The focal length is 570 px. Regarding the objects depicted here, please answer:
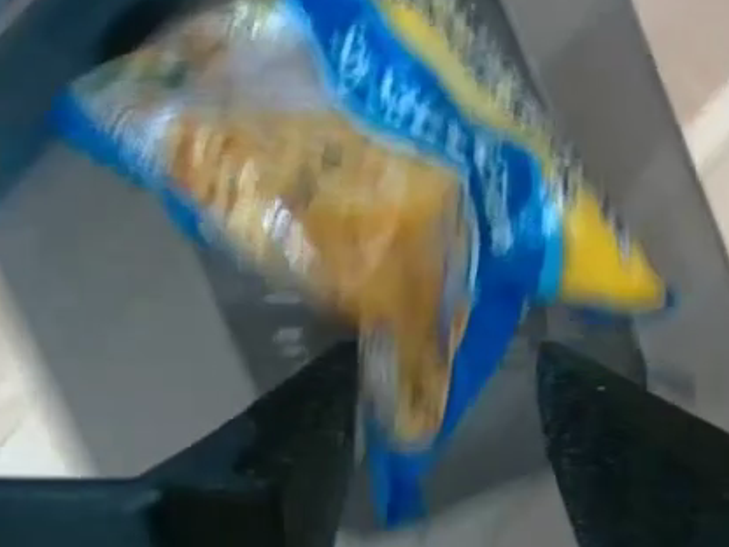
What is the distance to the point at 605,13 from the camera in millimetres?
181

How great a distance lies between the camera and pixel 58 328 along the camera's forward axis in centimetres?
19.0

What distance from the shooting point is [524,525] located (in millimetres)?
191

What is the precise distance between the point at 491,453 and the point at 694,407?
0.072 m

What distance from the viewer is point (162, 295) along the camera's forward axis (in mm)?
188

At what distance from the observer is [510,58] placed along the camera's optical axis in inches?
7.13

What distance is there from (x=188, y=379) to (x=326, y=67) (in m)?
0.121

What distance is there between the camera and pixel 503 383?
188 mm

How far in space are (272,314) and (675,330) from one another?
13.5cm

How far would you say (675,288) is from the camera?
18.5 cm

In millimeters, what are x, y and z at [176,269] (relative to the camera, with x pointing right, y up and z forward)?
(-61, 2, 188)

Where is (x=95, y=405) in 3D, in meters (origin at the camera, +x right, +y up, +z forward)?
(-0.089, -0.044, 0.192)

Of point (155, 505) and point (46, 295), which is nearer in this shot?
point (155, 505)

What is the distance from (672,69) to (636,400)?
14.9 centimetres

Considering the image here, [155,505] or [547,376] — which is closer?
[155,505]

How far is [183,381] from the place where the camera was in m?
0.191

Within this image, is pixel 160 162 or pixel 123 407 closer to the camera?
pixel 160 162
